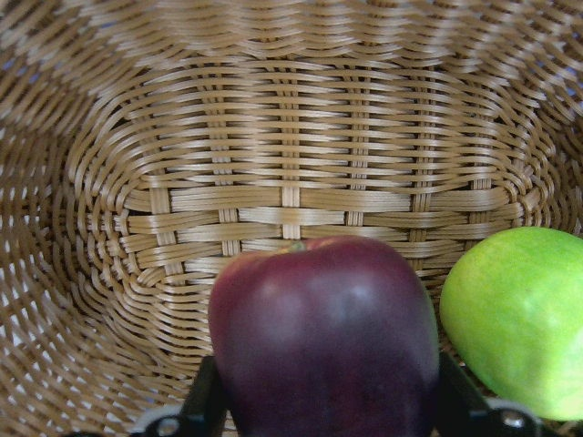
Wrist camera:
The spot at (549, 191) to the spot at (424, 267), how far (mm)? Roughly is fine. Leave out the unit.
80
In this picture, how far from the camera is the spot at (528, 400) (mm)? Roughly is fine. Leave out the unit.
174
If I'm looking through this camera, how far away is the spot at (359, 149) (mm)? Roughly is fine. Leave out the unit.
208
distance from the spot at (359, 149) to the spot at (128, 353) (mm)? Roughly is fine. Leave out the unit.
158
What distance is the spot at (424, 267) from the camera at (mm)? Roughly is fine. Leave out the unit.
227
